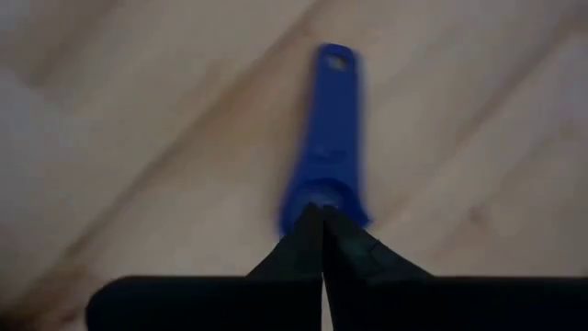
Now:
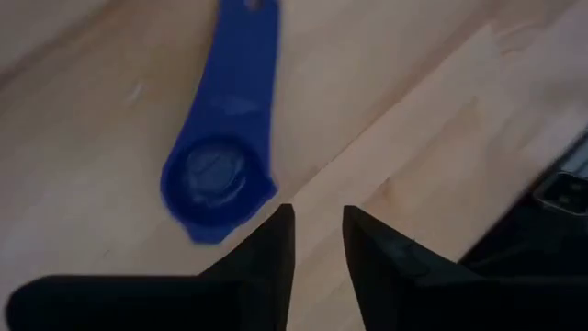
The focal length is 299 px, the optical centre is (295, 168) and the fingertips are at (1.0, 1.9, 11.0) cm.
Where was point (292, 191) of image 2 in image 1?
[387, 220]
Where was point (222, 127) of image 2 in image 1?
[323, 169]
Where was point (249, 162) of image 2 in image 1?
[345, 197]
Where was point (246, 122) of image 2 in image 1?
[339, 166]
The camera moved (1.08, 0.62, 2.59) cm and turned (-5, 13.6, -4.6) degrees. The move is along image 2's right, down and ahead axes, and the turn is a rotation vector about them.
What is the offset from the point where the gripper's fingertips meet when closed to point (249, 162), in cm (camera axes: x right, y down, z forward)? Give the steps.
Same point in image 1: (345, 197)
Lens distortion: small
Corrected for the turn = (345, 197) rotated by (5, -13.6, 4.6) degrees = (272, 172)
Parallax in x = 272 - 249 = 23 px
Pixels from centre = 272 - 295 = -23 px
Depth = (focal length × move right - pixels from centre × move ahead) / parallax = (299 × 1.08 - (-23) × 2.59) / 23 = (322.92 - (-59.57)) / 23 = 382.49 / 23 = 16.6 cm
Right of the camera = (x - centre x) × depth / focal length = (249 - 295) × 16.6 / 299 = -2.6 cm
Down from the camera = (y - centre y) × depth / focal length = (162 - 168) × 16.6 / 299 = -0.3 cm
Offset = (right, down, depth) - fingertips = (-2.6, -0.3, 16.6) - (1.0, 1.9, 11.0) = (-3.6, -2.2, 5.6) cm
Between the fingers? no
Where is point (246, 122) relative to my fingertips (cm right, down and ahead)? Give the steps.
Same point in image 1: (339, 166)
Lens distortion: small
Corrected for the turn = (339, 166) rotated by (5, -13.6, 4.6) degrees = (269, 141)
Parallax in x = 269 - 246 = 23 px
Pixels from centre = 269 - 295 = -26 px
Depth = (focal length × move right - pixels from centre × move ahead) / parallax = (299 × 1.08 - (-26) × 2.59) / 23 = (322.92 - (-67.34)) / 23 = 390.26 / 23 = 17.0 cm
Right of the camera = (x - centre x) × depth / focal length = (246 - 295) × 17.0 / 299 = -2.8 cm
Down from the camera = (y - centre y) × depth / focal length = (122 - 168) × 17.0 / 299 = -2.6 cm
Offset = (right, down, depth) - fingertips = (-2.8, -2.6, 17.0) - (1.0, 1.9, 11.0) = (-3.8, -4.5, 6.0) cm
Between the fingers? no
